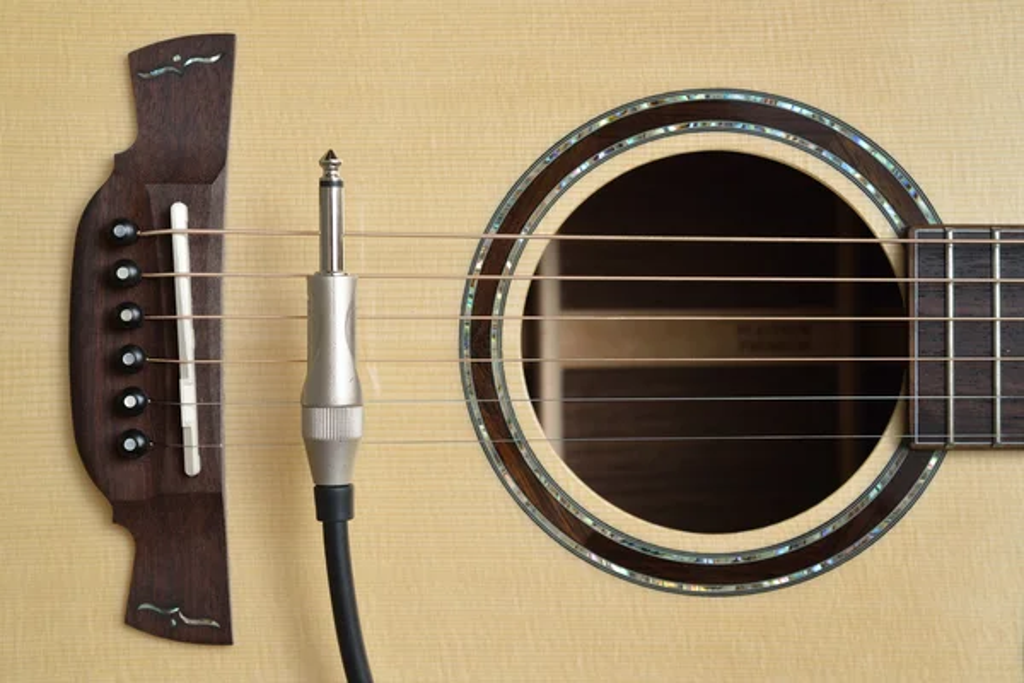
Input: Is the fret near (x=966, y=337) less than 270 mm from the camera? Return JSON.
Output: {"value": false}
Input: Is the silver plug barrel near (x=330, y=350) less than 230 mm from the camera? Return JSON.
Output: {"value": false}
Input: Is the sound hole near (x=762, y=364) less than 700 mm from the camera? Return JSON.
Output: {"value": true}
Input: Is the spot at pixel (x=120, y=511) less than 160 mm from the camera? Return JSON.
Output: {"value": false}
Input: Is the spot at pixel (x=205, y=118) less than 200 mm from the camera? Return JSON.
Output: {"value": false}
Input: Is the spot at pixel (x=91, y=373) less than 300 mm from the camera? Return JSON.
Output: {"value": false}
